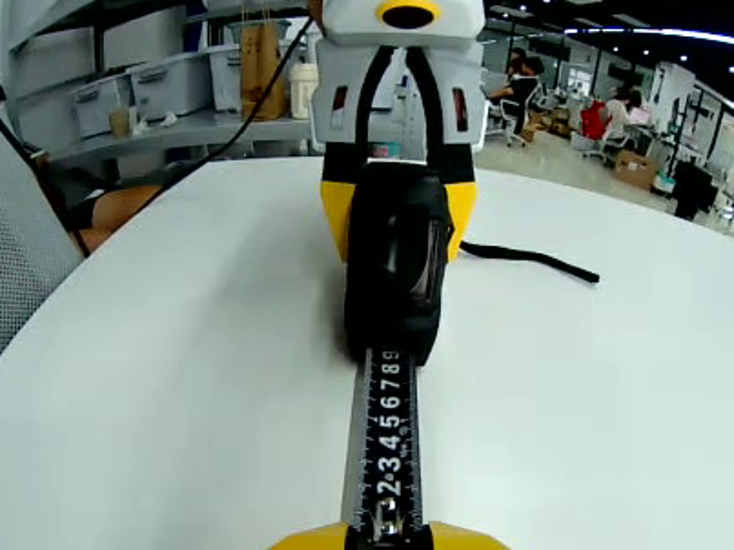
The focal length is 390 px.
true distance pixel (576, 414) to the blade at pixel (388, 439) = 3.9 inches
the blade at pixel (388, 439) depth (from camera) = 5.4 inches
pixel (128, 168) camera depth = 68.4 inches
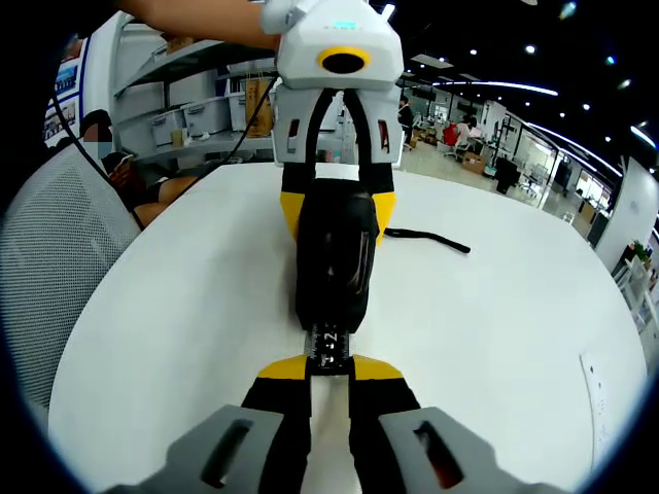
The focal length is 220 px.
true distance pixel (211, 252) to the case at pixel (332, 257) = 6.0 inches
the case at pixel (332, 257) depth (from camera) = 4.4 inches
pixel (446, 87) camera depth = 153.7 inches
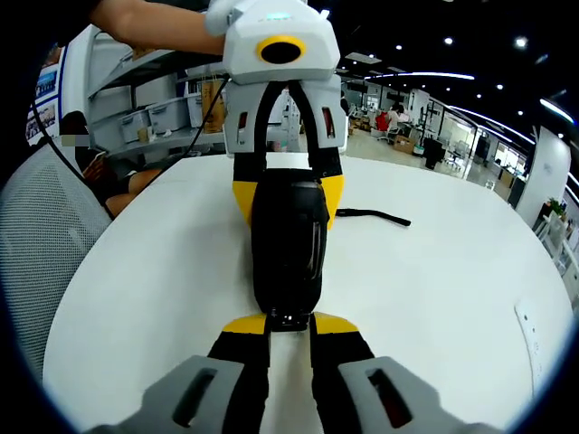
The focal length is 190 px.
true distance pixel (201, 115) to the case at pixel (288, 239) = 46.0 inches
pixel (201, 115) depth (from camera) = 35.8 inches
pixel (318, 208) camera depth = 3.9 inches
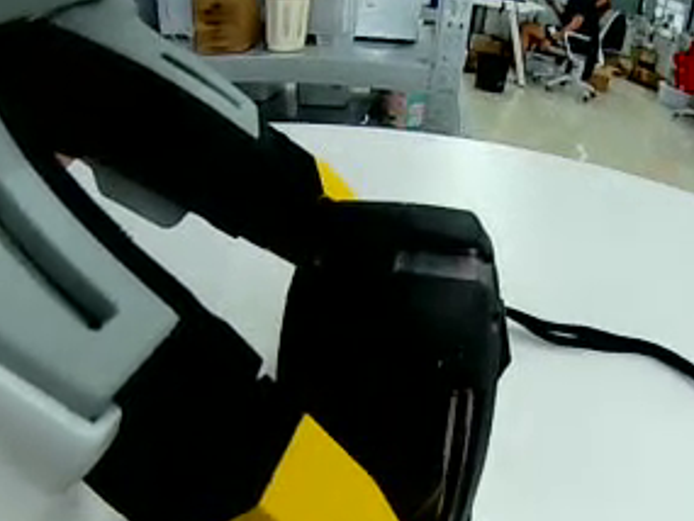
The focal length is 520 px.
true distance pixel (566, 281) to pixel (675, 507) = 5.1 inches
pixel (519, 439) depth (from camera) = 6.3 inches
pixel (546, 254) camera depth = 10.4 inches
